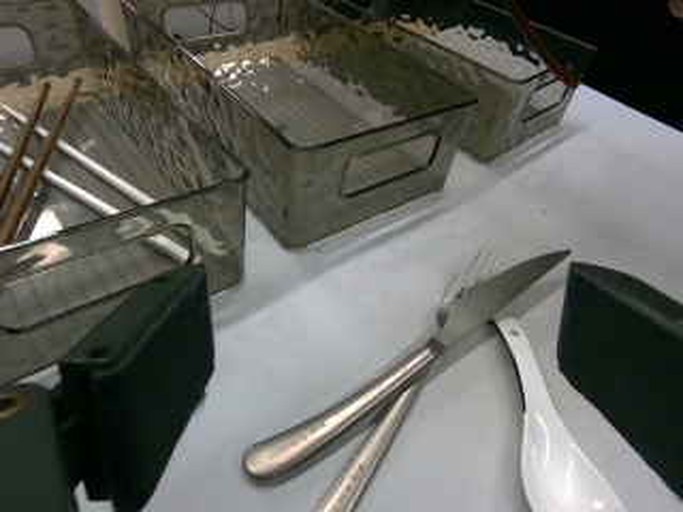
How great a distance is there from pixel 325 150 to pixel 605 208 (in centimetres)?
26.5

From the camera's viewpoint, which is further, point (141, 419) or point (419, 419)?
point (419, 419)

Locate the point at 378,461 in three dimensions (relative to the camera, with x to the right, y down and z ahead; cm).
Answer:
(1.7, 9.4, 21.0)

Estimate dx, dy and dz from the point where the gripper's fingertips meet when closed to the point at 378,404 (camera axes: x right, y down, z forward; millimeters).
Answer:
(7, 65, 113)

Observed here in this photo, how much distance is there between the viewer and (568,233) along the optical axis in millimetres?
351

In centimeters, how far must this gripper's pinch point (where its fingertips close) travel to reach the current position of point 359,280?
17.5

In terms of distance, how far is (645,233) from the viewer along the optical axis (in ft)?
1.196

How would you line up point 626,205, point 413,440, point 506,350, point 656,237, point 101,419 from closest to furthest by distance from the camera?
point 101,419 < point 413,440 < point 506,350 < point 656,237 < point 626,205

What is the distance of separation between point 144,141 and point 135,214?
0.549 ft

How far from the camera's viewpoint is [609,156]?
17.57 inches

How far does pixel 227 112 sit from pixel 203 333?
0.229 metres

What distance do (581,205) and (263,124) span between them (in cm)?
27.2

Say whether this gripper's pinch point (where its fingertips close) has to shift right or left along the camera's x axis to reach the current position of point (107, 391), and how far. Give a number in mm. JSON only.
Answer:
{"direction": "left", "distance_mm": 43}

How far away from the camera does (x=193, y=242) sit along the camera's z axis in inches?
8.86

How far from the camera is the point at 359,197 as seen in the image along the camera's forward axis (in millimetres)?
302

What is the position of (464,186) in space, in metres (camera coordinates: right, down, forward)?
(0.100, -0.056, 0.376)

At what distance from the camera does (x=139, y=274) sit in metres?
0.265

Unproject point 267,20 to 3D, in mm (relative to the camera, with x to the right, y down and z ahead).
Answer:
(-73, -235, 461)

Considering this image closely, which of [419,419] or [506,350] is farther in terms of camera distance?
[506,350]

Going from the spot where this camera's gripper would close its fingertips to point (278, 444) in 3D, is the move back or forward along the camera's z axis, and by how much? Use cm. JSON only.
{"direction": "forward", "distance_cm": 9.4}

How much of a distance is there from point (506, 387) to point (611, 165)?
0.969ft

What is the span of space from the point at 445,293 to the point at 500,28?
350 mm

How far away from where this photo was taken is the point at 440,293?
290mm

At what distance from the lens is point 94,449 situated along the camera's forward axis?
6.6 cm

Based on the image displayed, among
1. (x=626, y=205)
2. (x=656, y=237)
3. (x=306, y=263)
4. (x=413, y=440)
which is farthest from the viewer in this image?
(x=626, y=205)

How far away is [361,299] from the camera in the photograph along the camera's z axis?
0.277 m
